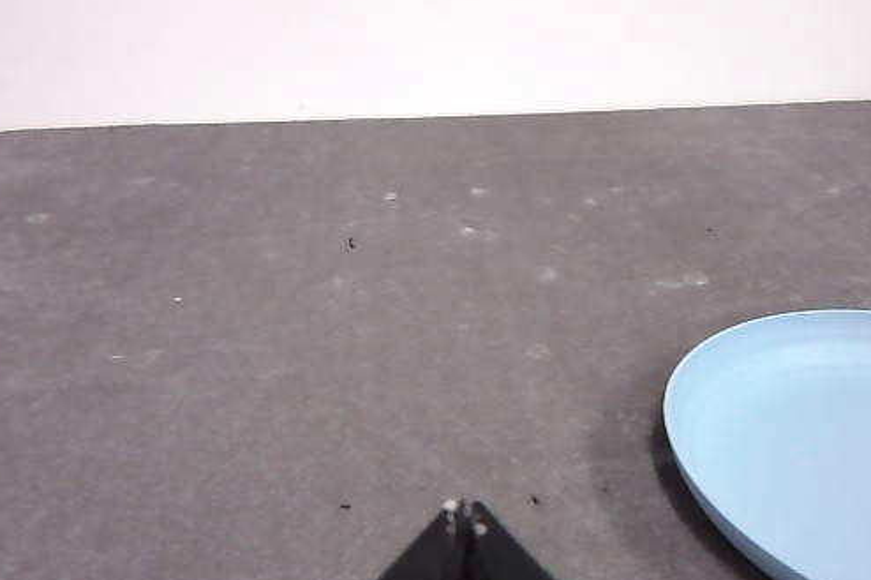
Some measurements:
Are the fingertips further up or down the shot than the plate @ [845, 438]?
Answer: down
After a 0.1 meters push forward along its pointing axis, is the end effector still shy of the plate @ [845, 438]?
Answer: yes
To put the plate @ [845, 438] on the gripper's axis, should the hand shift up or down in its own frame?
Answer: down
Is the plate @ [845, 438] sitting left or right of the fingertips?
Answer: right
